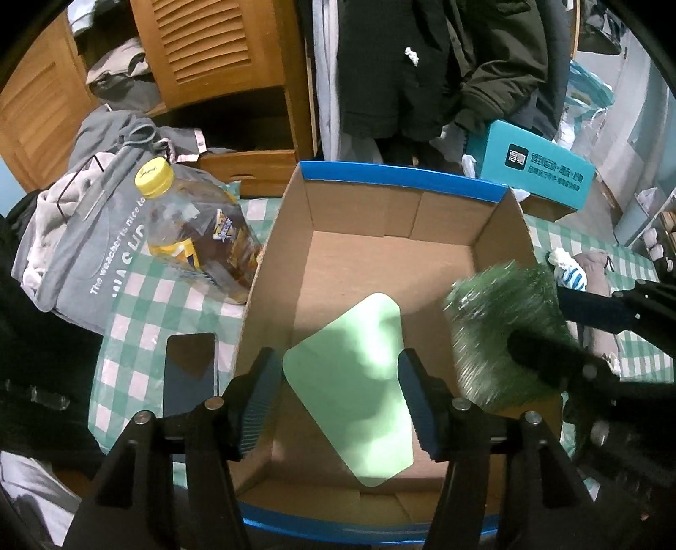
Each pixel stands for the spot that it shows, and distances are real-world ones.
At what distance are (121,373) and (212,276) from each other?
22.3 cm

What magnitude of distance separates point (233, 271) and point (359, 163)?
6.19 inches

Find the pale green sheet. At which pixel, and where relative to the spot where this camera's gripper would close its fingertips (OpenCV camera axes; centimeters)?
(355, 394), offset (1.8, 7.1, 10.6)

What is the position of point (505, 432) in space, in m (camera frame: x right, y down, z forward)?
(0.055, 0.048, 0.061)

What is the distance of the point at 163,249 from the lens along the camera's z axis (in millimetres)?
177

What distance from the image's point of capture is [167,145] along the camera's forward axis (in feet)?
1.95

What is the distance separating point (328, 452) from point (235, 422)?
18.7 centimetres

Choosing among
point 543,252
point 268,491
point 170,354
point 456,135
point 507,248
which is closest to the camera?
point 268,491

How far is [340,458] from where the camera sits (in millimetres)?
208

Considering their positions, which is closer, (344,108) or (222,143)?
(344,108)

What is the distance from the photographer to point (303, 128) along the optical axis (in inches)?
24.40

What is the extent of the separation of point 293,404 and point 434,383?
18.8 cm

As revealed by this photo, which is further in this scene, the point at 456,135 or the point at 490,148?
the point at 456,135

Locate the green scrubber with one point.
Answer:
(502, 334)

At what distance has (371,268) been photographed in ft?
0.99

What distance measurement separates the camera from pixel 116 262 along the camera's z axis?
0.31 meters

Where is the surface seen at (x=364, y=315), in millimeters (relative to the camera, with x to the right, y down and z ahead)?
(30, 33, 274)

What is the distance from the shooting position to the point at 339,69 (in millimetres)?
380

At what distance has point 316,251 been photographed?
12.53 inches
